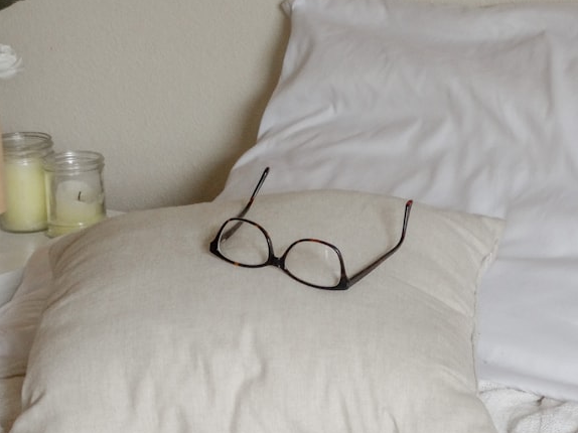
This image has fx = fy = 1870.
Prompt: Which is larger in absolute terms, the eyeglasses or the glass candle jar near (25, 180)?
Response: eyeglasses

Prompt: Pick the farther one: the white pillow near (262, 346) or the glass candle jar near (25, 180).
Response: glass candle jar

Prompt: The white pillow near (262, 346) is how far from the eyeglasses near (296, 257) (m)? Round it.
Response: 0.1

